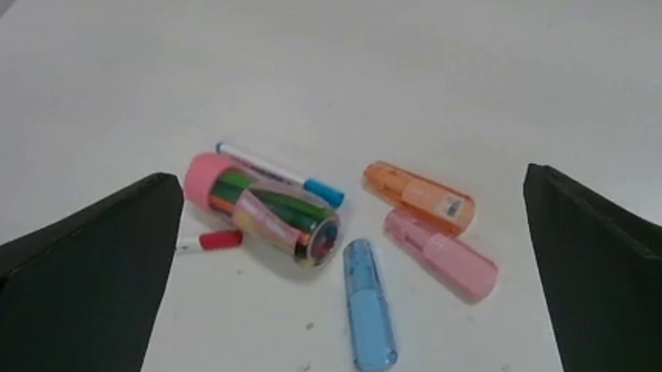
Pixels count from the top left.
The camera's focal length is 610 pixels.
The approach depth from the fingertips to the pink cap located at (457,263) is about 90 mm.
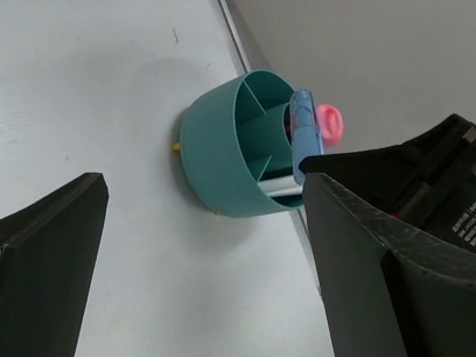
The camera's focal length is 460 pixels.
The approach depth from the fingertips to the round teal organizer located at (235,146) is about 171 mm.
